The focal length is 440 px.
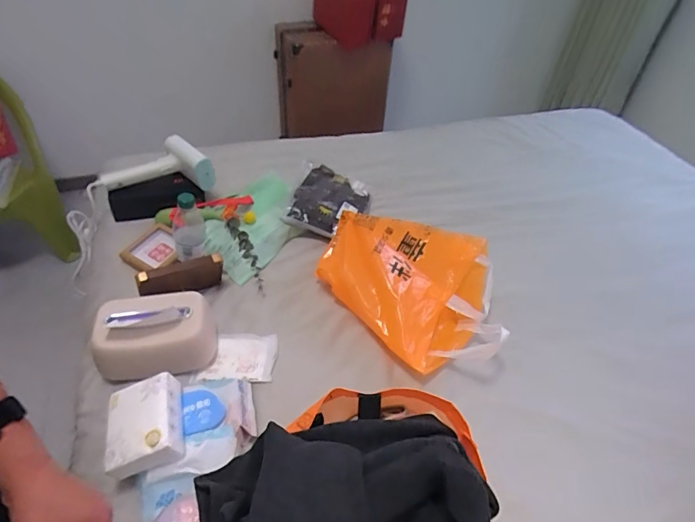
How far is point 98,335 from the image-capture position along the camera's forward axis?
725 mm

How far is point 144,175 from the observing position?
1037 millimetres

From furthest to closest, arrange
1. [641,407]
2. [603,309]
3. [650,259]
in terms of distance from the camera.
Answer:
[650,259]
[603,309]
[641,407]

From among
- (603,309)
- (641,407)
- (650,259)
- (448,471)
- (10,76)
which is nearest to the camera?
(448,471)

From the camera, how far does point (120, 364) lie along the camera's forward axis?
0.74 meters

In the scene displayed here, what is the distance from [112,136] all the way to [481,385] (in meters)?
1.37

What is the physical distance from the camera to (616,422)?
76.5cm

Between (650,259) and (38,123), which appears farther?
(38,123)

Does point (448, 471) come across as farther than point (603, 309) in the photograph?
No

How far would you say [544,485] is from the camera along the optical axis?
0.69 meters

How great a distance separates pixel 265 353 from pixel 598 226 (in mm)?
862

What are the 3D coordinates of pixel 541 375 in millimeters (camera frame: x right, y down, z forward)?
(365, 216, 830)

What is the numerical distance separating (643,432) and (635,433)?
13mm

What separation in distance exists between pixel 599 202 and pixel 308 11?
3.785 ft

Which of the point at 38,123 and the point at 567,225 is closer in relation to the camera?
the point at 567,225

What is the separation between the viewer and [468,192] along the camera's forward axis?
3.816 feet

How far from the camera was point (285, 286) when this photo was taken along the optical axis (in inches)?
37.58

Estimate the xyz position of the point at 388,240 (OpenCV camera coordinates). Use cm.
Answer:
(8.4, -4.1, 89.0)

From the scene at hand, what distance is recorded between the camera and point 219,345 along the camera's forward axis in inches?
32.62

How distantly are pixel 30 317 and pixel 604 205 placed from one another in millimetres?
1906

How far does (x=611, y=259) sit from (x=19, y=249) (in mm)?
1908

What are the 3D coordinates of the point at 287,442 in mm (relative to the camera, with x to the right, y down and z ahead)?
(-68, 205, 496)

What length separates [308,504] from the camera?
43.4 centimetres
